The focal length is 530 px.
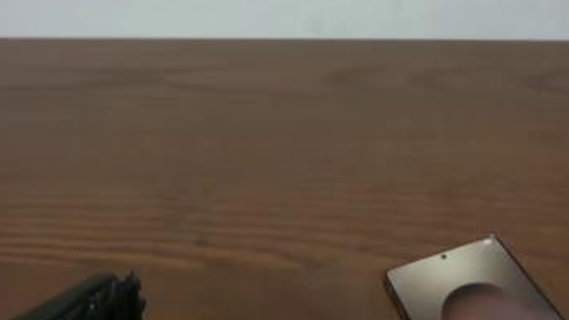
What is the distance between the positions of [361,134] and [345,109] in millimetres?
43

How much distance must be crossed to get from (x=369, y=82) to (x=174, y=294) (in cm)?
28.4

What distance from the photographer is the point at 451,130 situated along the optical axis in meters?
0.433

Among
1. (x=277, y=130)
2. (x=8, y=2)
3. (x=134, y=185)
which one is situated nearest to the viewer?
(x=134, y=185)

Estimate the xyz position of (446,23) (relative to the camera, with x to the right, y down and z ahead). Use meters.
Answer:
(0.185, -0.156, 0.575)

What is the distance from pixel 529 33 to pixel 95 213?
483 mm

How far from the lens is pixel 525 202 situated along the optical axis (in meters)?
0.353

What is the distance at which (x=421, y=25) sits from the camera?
22.85 inches

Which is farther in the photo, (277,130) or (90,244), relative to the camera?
(277,130)

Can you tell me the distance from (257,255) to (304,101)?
0.193m

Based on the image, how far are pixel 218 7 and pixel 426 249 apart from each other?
15.49 inches

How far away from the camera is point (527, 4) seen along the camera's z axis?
549mm

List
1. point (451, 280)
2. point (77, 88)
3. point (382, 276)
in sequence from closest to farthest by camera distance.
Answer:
point (451, 280)
point (382, 276)
point (77, 88)

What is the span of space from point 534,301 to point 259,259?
6.39 inches

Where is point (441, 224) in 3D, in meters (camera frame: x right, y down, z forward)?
(0.105, 0.043, 0.344)

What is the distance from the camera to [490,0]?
552mm

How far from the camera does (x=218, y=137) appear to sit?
45.3 centimetres

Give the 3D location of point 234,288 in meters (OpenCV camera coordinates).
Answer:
(-0.027, 0.073, 0.321)

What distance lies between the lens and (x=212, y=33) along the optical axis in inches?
24.54

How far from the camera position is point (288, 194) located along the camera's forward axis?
0.385 meters

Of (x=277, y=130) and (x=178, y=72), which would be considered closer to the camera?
(x=277, y=130)

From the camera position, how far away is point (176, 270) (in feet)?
1.105

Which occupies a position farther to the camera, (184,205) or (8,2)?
(8,2)
